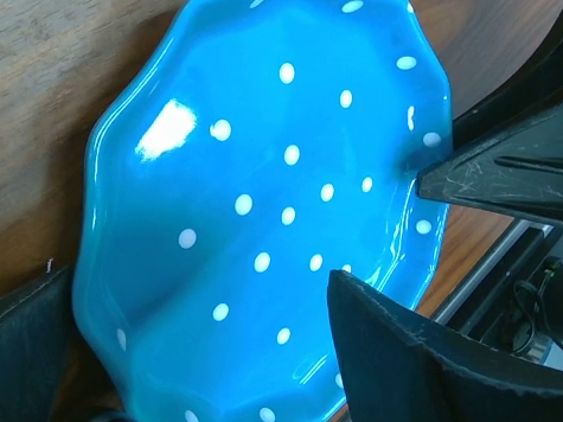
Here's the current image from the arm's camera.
Quick one: depth of the blue dotted plate? Answer: 17.9 cm.
Teleop here, how wide is the blue dotted plate so I can set the jaws? Answer: 18.2 cm.
